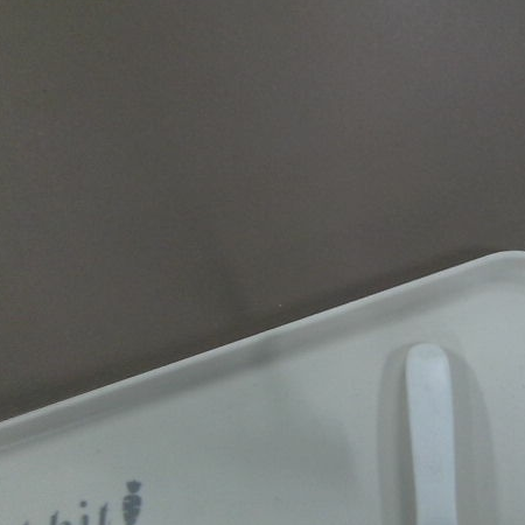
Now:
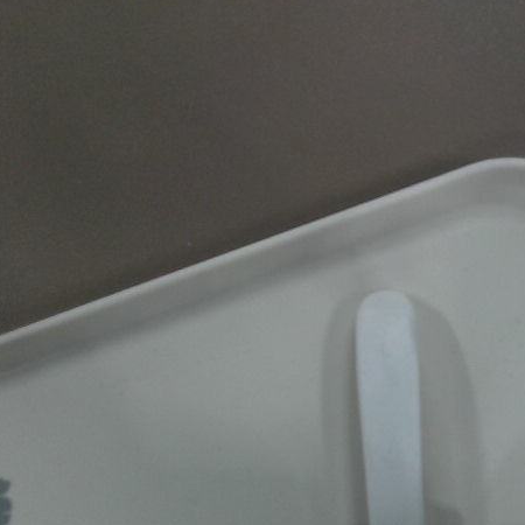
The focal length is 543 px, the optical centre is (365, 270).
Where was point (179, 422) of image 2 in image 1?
[271, 439]
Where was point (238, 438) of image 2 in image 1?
[315, 452]
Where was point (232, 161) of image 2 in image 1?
[314, 245]
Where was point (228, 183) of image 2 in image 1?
[310, 262]
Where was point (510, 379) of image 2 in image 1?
[516, 411]
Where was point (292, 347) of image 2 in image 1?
[356, 384]
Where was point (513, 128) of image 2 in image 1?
[518, 227]
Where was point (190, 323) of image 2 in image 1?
[281, 365]
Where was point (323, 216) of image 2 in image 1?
[380, 287]
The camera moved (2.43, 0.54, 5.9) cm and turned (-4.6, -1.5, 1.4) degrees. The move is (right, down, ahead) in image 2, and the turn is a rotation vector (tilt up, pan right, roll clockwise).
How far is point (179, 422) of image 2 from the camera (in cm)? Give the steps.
In image 1: (271, 439)
Lens distortion: small
With the camera's turn undone = (271, 439) rotated by (4.6, 1.5, -1.4) degrees = (291, 394)
Disparity in x = 291 - 179 = 112 px
Pixels from centre = 291 - 365 = -74 px
Depth = (focal length * move right - pixels from centre * move ahead) / disparity = (543 * 2.43 - (-74) * 5.9) / 112 = (1319.49 - (-436.6)) / 112 = 1756.09 / 112 = 15.7 cm
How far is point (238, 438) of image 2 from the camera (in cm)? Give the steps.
In image 1: (315, 452)
Lens distortion: small
With the camera's turn undone = (315, 452) rotated by (4.6, 1.5, -1.4) degrees = (334, 405)
Disparity in x = 334 - 238 = 96 px
Pixels from centre = 334 - 365 = -31 px
Depth = (focal length * move right - pixels from centre * move ahead) / disparity = (543 * 2.43 - (-31) * 5.9) / 96 = (1319.49 - (-182.9)) / 96 = 1502.39 / 96 = 15.6 cm
